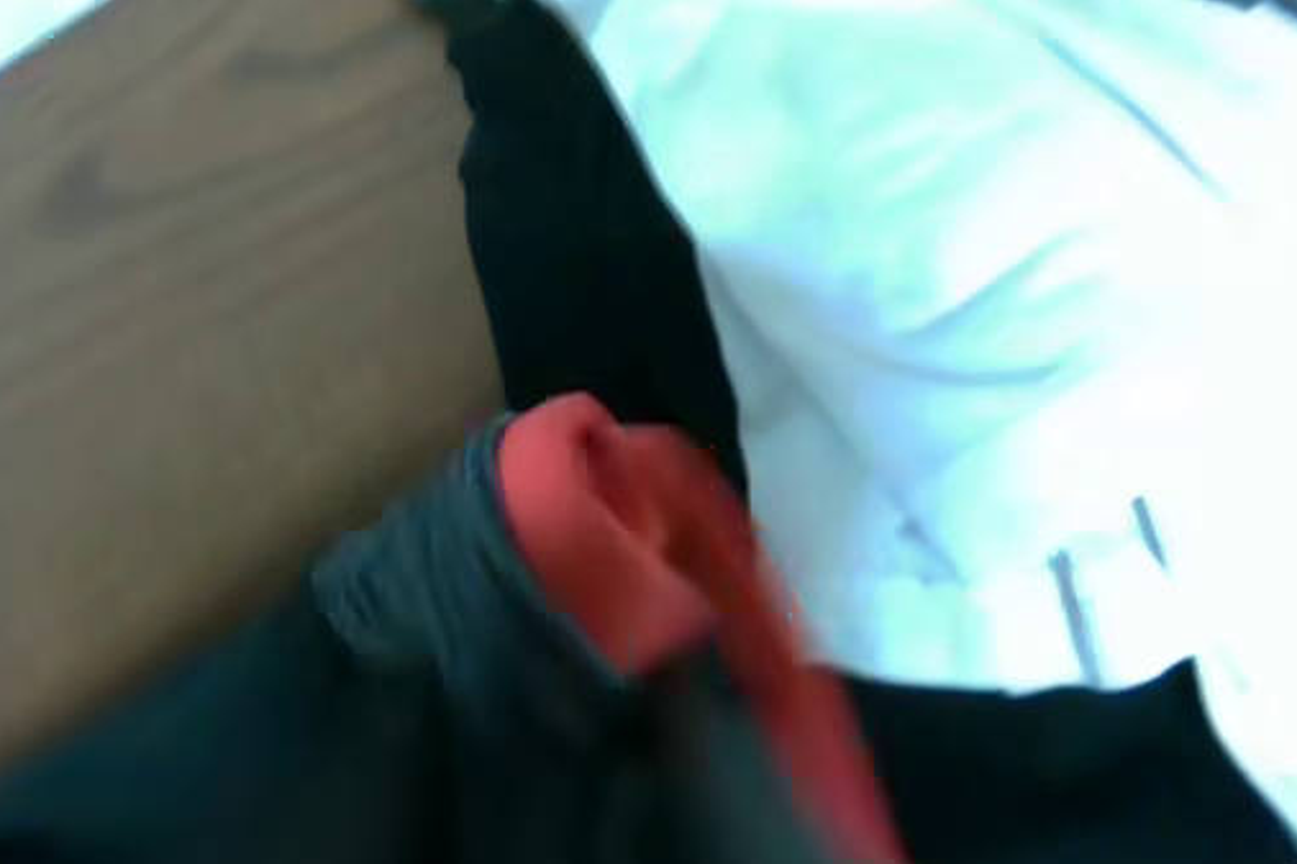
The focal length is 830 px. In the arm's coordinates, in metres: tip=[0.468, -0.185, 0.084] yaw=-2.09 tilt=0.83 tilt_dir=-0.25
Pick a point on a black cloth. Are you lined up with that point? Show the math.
Black cloth: pixel (1067, 785)
Spot straight below the gripper: (657, 727)
Gap right in the picture ≈ 0.074 m
Gap up in the picture ≈ -0.009 m
Picture right, in the arm's axes = (cos(yaw), sin(yaw)) = (cos(-2.09), sin(-2.09)) = (-0.496, -0.868)
Picture up, in the arm's axes = (-sin(yaw), cos(yaw)) = (0.868, -0.496)
Move = gap right × picture right + gap up × picture up = 0.074 × (-0.496, -0.868) + (-0.009) × (0.868, -0.496) = (-0.045, -0.060) m
New position = tip + move = (0.468, -0.185) + (-0.045, -0.060) = (0.423, -0.245) m
Distance to move = √((-0.045)² + (-0.060)²) = 0.075 m
Lined up (within 0.02 m)? 0.075 ≥ 0.02, so no
